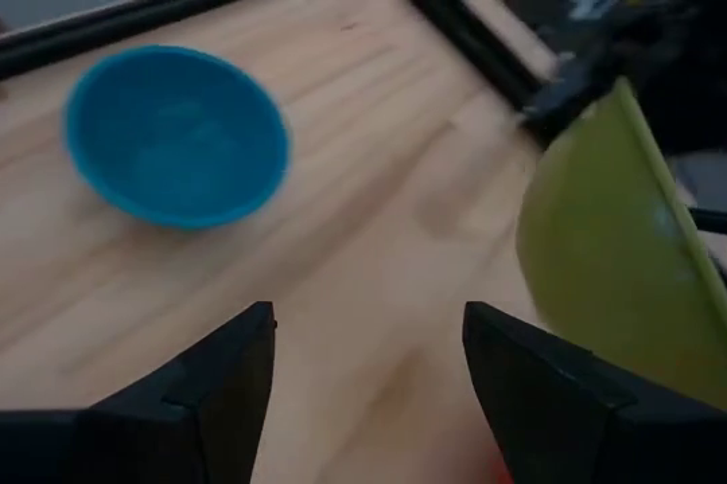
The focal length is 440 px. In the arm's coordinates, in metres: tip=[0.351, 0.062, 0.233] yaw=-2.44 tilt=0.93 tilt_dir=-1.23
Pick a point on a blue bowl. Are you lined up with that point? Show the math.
Blue bowl: pixel (177, 128)
Where the gripper would land if it went straight down: (204, 424)
Offset right in the picture ≈ -0.059 m
Offset up in the picture ≈ 0.220 m
Picture right, in the arm's axes = (cos(yaw), sin(yaw)) = (cos(-2.44), sin(-2.44)) = (-0.764, -0.645)
Picture up, in the arm's axes = (-sin(yaw), cos(yaw)) = (0.645, -0.764)
Move = offset right * picture right + offset up * picture up = -0.059 * (-0.764, -0.645) + 0.220 * (0.645, -0.764) = (0.187, -0.130) m
Target = tip + move = (0.351, 0.062) + (0.187, -0.130) = (0.538, -0.068) m
Length of the move = sqrt(0.187^2 + (-0.130)^2) = 0.228 m
Lined up (within 0.02 m)? 0.228 >= 0.02, so no
